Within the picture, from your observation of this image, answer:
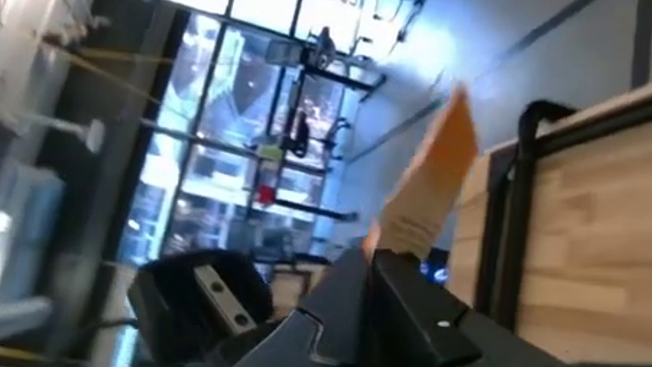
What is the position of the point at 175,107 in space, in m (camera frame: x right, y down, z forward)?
(-1.390, -0.700, 4.394)

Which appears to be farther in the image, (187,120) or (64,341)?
(187,120)

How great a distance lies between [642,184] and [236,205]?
13.331ft

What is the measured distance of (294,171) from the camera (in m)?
4.479

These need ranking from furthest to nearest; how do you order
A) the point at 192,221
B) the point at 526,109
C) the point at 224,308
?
the point at 192,221 > the point at 526,109 > the point at 224,308

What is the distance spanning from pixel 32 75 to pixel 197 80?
1342 mm

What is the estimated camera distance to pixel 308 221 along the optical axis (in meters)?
4.434

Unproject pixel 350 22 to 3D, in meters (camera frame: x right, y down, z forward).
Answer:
(0.244, -1.591, 4.695)

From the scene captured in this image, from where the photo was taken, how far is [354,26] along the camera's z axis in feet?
15.402

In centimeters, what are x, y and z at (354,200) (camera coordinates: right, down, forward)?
(25.5, 14.8, 415.9)

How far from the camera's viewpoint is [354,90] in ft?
15.638

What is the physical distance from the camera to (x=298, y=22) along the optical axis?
464.4 centimetres

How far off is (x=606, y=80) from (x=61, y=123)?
381.1 cm

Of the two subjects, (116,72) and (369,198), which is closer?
(369,198)

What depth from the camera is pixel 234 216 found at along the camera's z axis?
4.318 meters

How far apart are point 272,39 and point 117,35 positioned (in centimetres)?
141.0

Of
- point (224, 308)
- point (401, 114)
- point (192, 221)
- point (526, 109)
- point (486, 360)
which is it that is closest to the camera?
point (486, 360)

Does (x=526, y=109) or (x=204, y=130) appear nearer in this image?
(x=526, y=109)

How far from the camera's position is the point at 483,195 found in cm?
68.6

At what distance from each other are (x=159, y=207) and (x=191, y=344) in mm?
4298

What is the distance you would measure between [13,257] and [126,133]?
135.4 centimetres

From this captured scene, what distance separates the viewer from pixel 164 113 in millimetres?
4371

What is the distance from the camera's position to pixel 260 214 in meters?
4.370
